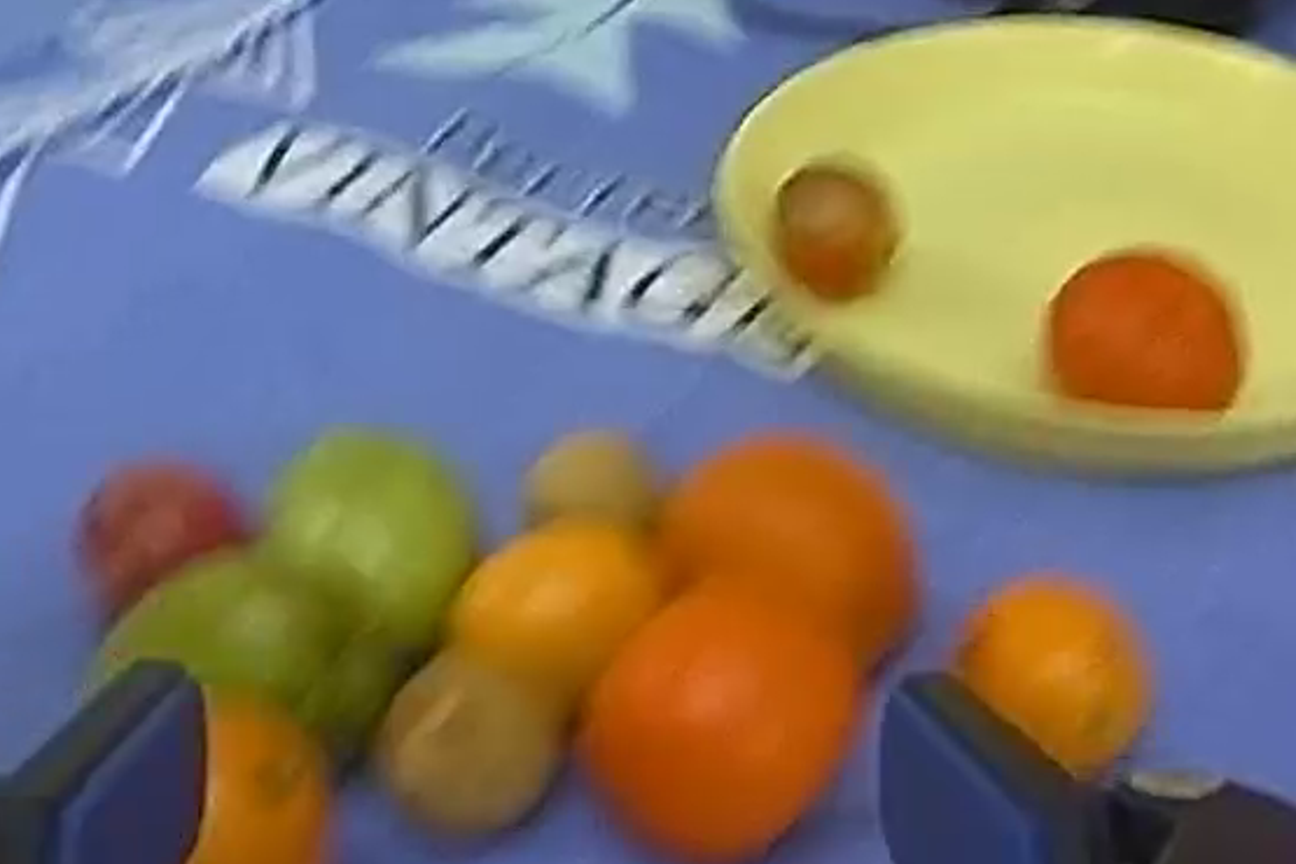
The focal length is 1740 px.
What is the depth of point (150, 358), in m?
0.382
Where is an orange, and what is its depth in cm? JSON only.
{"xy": [725, 722], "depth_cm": 23.3}
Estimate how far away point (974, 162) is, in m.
0.445
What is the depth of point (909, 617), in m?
0.273
